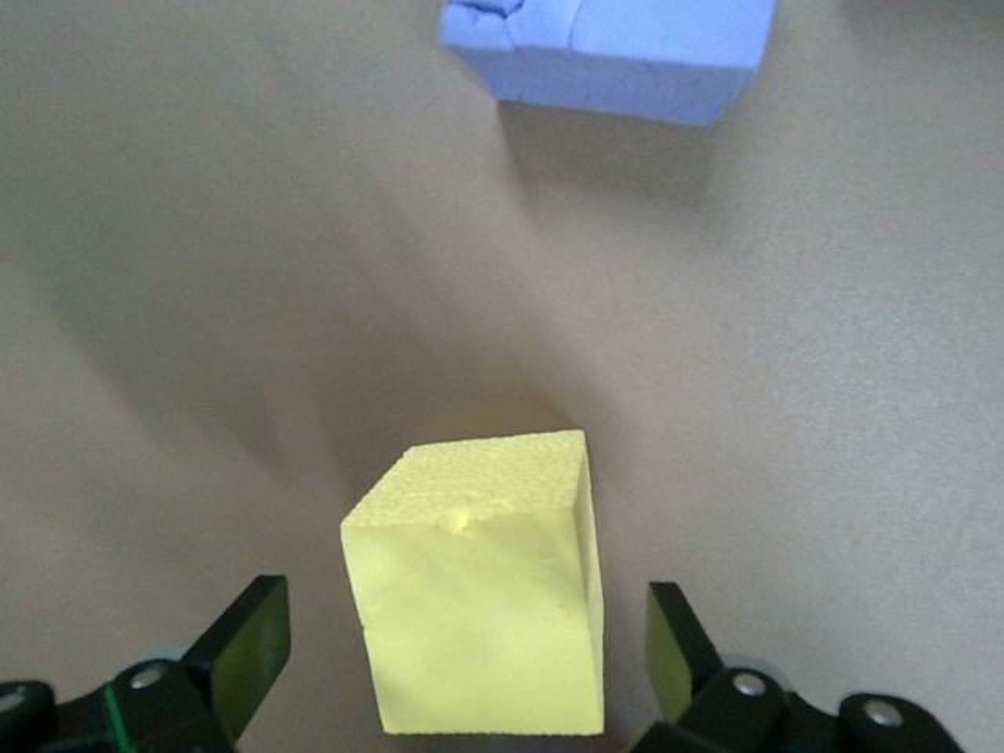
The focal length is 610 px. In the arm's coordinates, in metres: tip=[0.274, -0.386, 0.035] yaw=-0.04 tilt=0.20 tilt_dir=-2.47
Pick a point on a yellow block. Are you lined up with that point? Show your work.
Yellow block: pixel (479, 604)
Where the gripper would land: (468, 613)
Offset right in the image ≈ 0.006 m
Offset up in the image ≈ 0.011 m
Image right, in the arm's axes = (cos(yaw), sin(yaw)) = (cos(-0.04), sin(-0.04)) = (0.999, -0.040)
Image up, in the arm's axes = (-sin(yaw), cos(yaw)) = (0.040, 0.999)
Move = offset right × image right + offset up × image up = 0.006 × (0.999, -0.040) + 0.011 × (0.040, 0.999) = (0.006, 0.011) m
Goal = tip + move = (0.274, -0.386) + (0.006, 0.011) = (0.280, -0.375) m
Distance to move = √(0.006² + 0.011²) = 0.013 m
Lined up (within 0.02 m)? 0.013 < 0.02, so yes
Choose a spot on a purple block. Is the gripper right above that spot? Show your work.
Purple block: pixel (611, 54)
Where the gripper would land: (468, 613)
Offset right in the image ≈ 0.036 m
Offset up in the image ≈ 0.132 m
Image right, in the arm's axes = (cos(yaw), sin(yaw)) = (cos(-0.04), sin(-0.04)) = (0.999, -0.040)
Image up, in the arm's axes = (-sin(yaw), cos(yaw)) = (0.040, 0.999)
Move = offset right × image right + offset up × image up = 0.036 × (0.999, -0.040) + 0.132 × (0.040, 0.999) = (0.041, 0.130) m
Goal = tip + move = (0.274, -0.386) + (0.041, 0.130) = (0.315, -0.256) m
Distance to move = √(0.041² + 0.130²) = 0.136 m
Lined up (within 0.02 m)? 0.136 ≥ 0.02, so no
